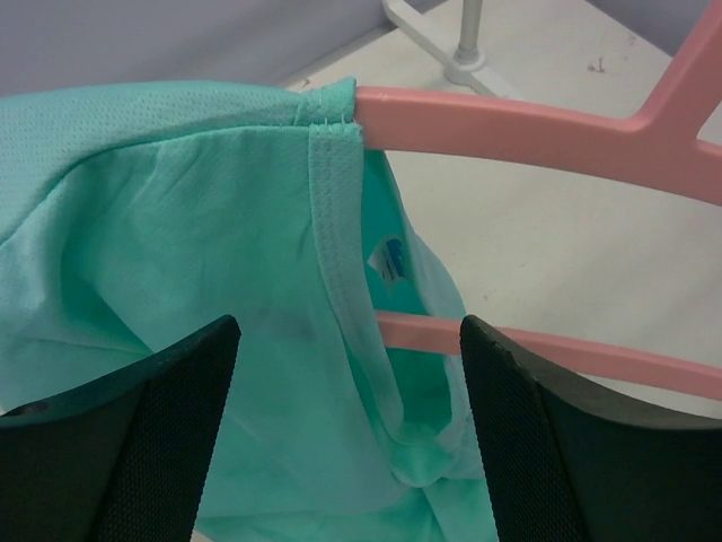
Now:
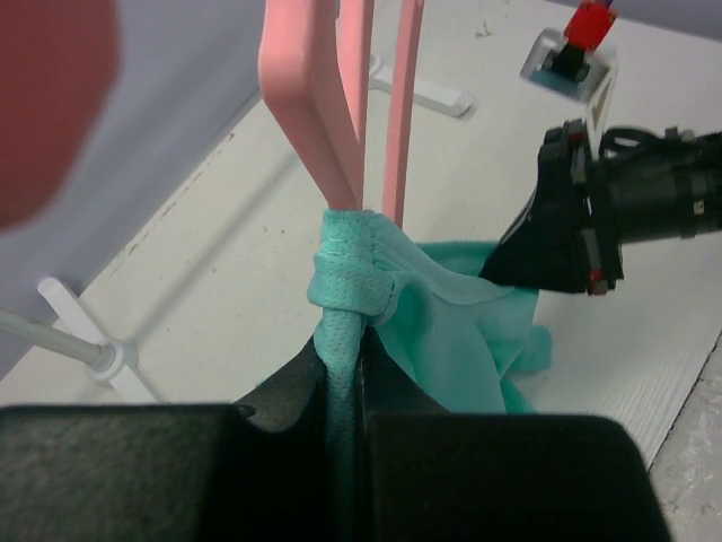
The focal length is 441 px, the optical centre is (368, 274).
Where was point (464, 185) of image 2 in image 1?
[528, 218]
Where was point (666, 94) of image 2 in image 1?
out of view
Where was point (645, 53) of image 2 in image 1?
out of view
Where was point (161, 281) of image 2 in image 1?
hidden
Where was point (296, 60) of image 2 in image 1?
moved
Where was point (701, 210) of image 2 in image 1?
out of view
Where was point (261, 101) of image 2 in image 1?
[347, 56]
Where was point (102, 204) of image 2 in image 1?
hidden
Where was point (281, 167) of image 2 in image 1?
hidden
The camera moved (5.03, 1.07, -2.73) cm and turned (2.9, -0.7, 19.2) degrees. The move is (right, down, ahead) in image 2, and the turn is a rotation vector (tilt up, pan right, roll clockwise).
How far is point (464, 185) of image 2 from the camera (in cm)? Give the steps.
Same point in image 1: (528, 218)
Lens distortion: small
Corrected for the turn = (528, 218) rotated by (-2.9, 0.7, -19.2) degrees = (509, 190)
Parallax in x = 509 - 464 = 45 px
Pixels from centre = 509 - 368 = 141 px
Depth = (focal length * move right - pixels from centre * move ahead) / parallax = (441 * 5.03 - 141 * (-2.73)) / 45 = (2218.23 - (-384.93)) / 45 = 2603.16 / 45 = 57.8 cm
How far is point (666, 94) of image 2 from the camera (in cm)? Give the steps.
Same point in image 1: out of view, so can't triangulate
Estimated depth: about 56.3 cm
